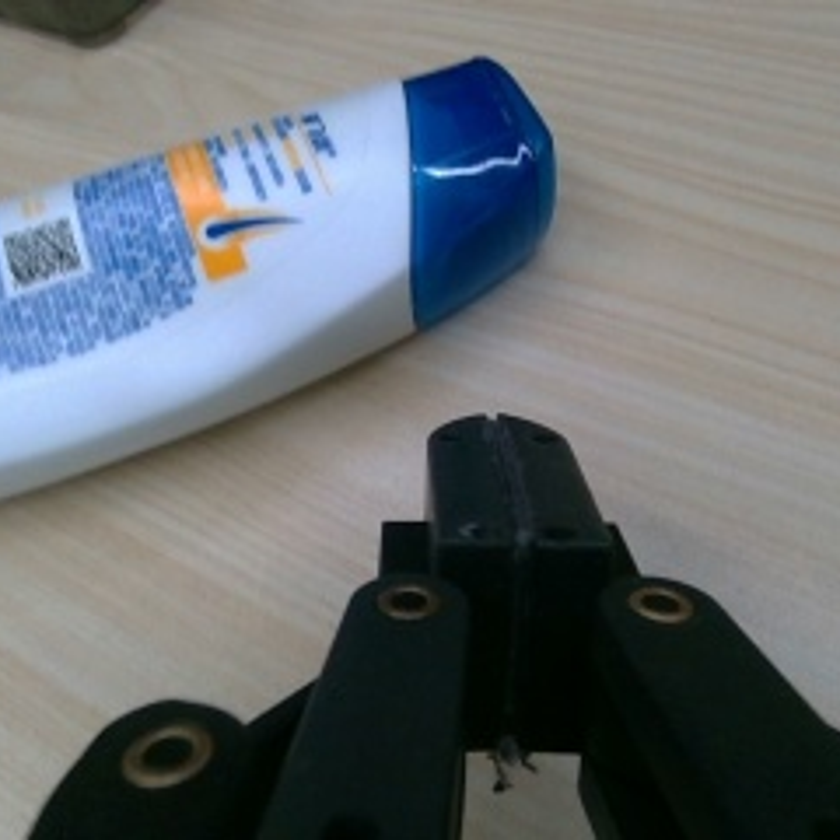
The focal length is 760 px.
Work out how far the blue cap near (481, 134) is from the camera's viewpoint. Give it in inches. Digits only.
6

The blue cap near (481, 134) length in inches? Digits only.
2

